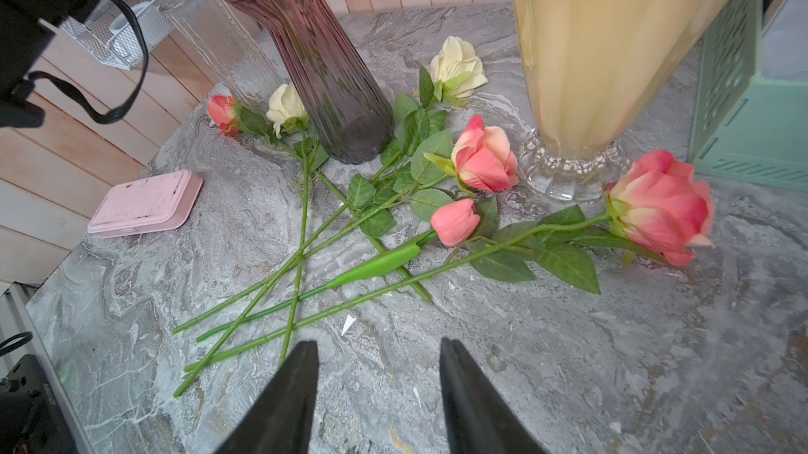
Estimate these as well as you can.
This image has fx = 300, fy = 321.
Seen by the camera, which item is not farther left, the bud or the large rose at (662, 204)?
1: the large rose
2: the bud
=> 1: the large rose
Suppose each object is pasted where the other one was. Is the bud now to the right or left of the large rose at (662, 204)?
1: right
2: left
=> 1: right
